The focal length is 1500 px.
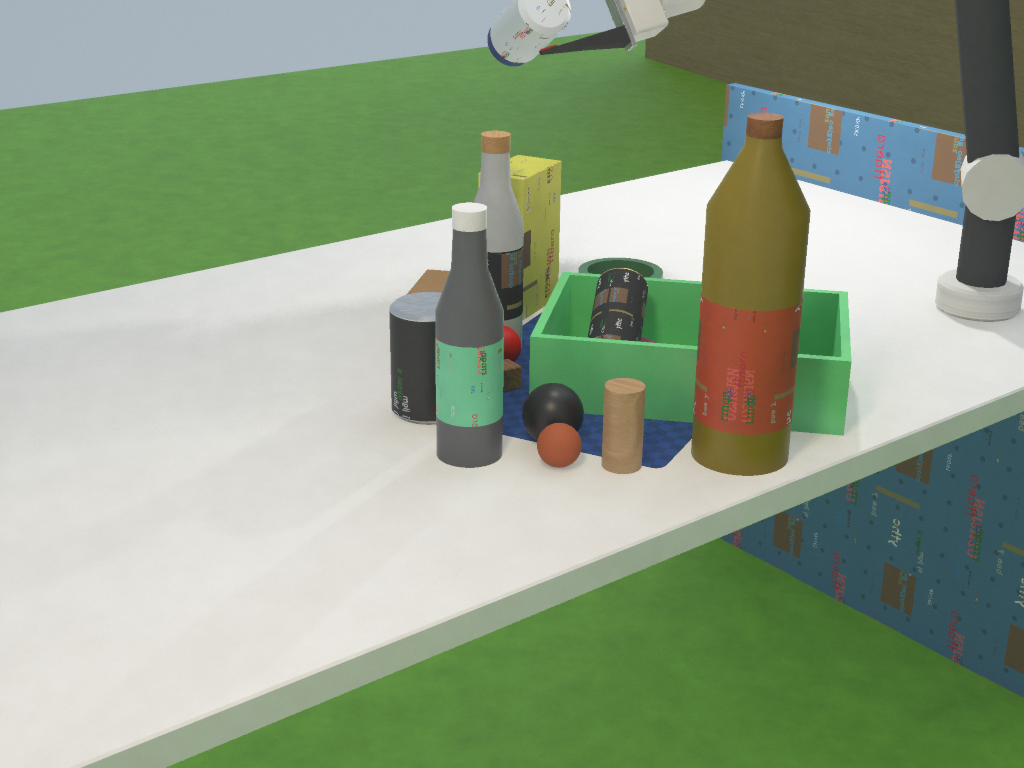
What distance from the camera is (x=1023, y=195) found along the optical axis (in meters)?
1.644

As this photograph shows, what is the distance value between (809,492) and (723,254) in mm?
238

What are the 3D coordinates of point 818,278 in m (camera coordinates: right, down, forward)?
(0.375, -0.129, 1.838)

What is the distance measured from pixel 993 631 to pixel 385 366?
109.9 cm

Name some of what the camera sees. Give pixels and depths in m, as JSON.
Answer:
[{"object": "ball", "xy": [559, 445], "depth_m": 1.317}, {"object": "jar", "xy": [526, 29], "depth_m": 1.699}]

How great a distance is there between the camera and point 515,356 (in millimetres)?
1543

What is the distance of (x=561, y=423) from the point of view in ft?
4.376

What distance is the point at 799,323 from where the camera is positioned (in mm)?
1302

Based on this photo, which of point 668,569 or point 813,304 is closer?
point 813,304

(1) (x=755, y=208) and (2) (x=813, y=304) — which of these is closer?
(1) (x=755, y=208)

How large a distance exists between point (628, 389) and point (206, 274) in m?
0.715

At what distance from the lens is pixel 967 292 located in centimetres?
169.5

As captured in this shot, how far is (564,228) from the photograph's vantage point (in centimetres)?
202.1

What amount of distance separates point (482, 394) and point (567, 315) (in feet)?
1.055

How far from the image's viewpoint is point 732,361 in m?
1.292

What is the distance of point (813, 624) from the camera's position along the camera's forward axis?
234.0 cm

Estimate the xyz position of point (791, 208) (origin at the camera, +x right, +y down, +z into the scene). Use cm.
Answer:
(23.2, -14.6, 124.7)

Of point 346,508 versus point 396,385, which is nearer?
point 346,508
